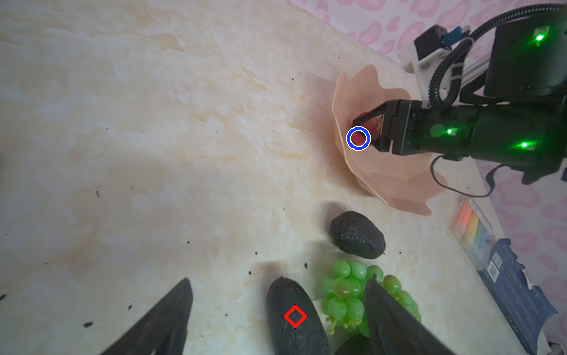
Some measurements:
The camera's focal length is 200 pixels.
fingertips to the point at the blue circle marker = 12.5 in
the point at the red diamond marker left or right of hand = Right
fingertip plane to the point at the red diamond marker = 1.9 in
